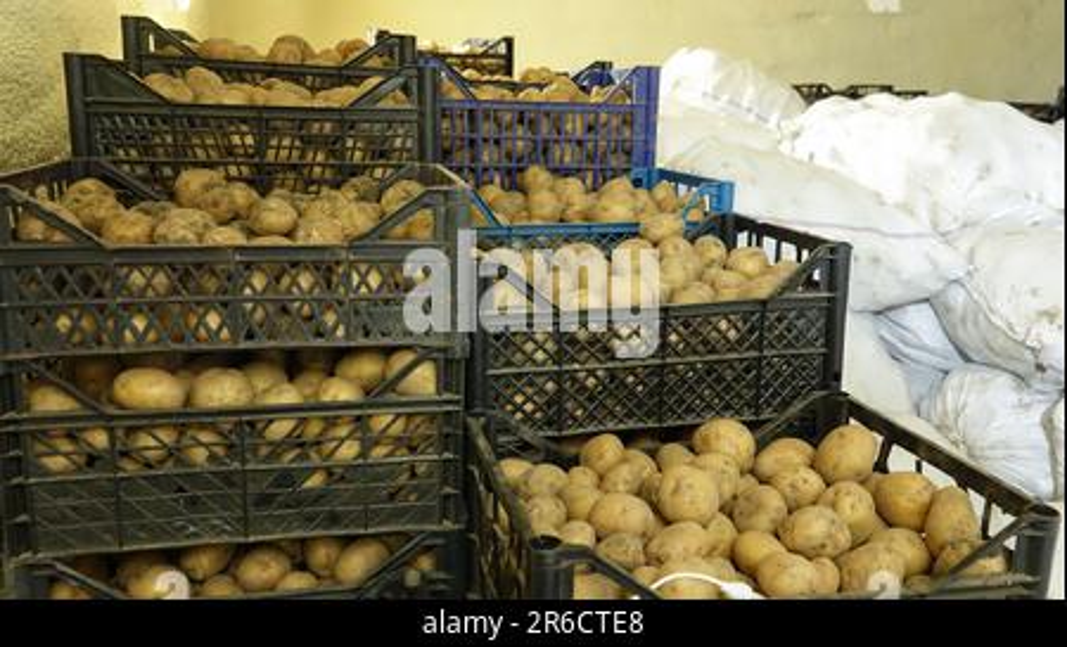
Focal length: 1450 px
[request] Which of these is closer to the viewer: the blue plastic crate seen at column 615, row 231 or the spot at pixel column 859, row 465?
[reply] The spot at pixel column 859, row 465
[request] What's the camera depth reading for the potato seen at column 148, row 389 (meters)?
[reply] 1.61 m
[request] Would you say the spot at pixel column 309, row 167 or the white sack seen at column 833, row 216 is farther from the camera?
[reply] The white sack seen at column 833, row 216
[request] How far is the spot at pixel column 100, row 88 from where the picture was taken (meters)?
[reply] 1.93 m
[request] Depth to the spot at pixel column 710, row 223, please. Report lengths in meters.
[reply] 2.26 m
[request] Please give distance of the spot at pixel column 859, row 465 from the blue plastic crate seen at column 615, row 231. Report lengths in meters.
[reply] 0.62 m
